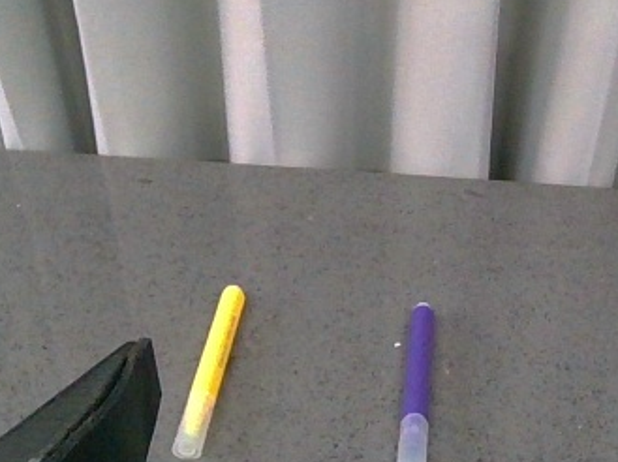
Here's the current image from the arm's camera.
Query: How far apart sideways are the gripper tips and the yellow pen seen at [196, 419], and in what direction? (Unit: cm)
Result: 11 centimeters to the left.
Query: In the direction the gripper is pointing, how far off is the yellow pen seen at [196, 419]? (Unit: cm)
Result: 22 centimeters.
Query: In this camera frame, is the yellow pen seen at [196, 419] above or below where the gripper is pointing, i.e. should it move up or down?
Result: Down.
